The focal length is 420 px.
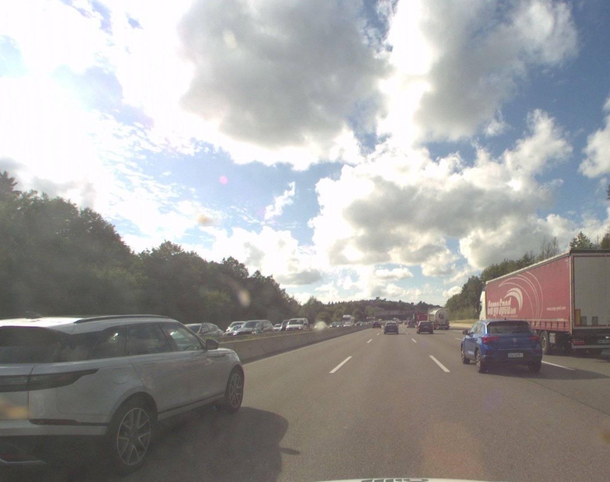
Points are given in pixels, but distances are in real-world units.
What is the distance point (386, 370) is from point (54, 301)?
47.7m

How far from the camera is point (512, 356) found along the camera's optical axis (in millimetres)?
9162

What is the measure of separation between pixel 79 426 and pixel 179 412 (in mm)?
1799

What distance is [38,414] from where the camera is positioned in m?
3.51

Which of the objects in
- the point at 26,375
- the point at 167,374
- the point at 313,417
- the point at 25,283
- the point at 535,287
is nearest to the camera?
the point at 26,375

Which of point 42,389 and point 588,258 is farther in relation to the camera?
point 588,258

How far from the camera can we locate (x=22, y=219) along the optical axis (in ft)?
164

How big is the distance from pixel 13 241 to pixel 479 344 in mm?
51789

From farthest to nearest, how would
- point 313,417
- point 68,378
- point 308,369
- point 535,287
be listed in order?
point 535,287, point 308,369, point 313,417, point 68,378

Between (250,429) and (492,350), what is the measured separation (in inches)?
254

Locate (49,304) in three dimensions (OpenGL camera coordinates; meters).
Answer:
(-26.04, -7.13, -50.09)

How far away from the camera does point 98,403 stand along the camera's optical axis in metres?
4.14

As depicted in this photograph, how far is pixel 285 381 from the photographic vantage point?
1070 centimetres

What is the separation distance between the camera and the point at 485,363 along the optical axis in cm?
987

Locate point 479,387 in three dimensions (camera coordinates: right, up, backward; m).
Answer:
(3.79, -3.09, -8.26)

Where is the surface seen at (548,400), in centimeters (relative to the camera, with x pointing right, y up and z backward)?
(441, -280, -662)

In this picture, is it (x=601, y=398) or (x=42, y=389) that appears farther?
(x=601, y=398)

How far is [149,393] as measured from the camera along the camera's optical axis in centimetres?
494

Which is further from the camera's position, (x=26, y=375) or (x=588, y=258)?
(x=588, y=258)

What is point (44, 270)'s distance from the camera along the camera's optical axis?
4876 centimetres

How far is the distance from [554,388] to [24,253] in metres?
55.4

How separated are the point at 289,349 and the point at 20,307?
107 ft

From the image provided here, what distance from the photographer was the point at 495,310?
941 inches
